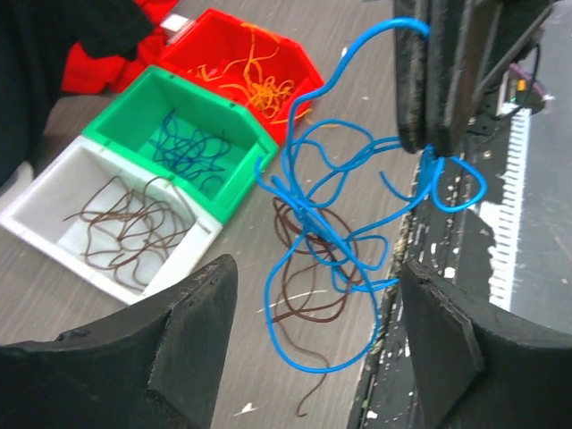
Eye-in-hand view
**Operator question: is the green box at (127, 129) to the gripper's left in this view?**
Yes

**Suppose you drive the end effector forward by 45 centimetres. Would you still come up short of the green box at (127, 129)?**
No

